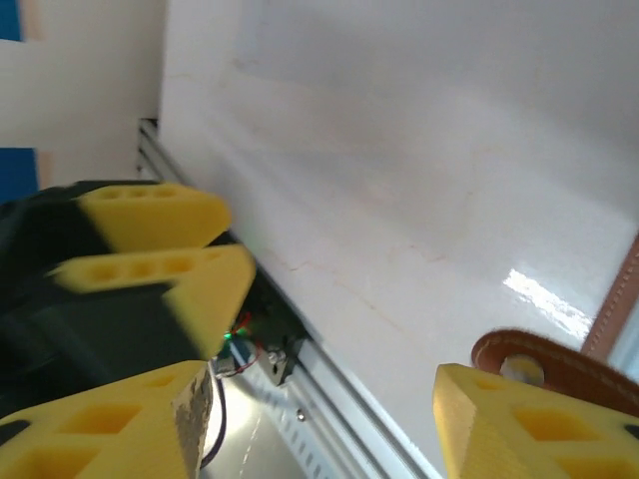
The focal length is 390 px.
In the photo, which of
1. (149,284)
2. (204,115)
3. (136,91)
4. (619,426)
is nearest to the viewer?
(619,426)

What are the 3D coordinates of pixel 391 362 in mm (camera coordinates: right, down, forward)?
(45, 75, 238)

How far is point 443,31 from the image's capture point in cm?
18.5

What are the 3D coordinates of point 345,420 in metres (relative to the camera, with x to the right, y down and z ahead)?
(0.020, 0.130, 0.281)

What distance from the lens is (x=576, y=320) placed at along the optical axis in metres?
0.156

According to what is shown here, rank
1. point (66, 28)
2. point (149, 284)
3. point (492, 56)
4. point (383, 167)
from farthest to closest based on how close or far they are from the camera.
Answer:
point (66, 28)
point (383, 167)
point (492, 56)
point (149, 284)

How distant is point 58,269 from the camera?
0.126 m

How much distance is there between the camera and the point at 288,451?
1.138 feet

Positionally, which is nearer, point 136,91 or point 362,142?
point 362,142

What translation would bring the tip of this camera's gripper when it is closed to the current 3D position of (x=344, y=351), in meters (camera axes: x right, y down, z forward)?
(0.018, 0.044, 0.177)

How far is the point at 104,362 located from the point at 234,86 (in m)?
0.279

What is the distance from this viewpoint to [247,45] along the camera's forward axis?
319 millimetres

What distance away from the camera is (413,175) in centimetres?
20.8

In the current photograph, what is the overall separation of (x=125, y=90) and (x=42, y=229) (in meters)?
0.403

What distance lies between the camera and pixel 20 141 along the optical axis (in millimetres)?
463

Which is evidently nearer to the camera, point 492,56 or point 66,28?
point 492,56

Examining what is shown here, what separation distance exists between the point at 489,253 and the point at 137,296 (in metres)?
0.149

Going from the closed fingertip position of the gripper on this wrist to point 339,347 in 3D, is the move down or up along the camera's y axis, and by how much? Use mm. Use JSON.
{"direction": "down", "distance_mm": 42}

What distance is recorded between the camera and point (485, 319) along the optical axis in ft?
0.613

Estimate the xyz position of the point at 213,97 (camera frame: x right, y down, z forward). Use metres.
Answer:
(-0.100, -0.137, 0.376)

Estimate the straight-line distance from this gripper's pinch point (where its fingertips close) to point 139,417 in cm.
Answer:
4.3

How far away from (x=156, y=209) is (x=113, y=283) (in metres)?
0.063

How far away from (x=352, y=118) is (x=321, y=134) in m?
0.030

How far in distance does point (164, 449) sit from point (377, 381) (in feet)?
0.652

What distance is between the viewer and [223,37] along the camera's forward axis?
348 mm

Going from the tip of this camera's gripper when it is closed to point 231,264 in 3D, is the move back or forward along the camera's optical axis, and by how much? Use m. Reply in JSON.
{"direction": "forward", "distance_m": 0.052}

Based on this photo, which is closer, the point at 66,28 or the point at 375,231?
the point at 375,231
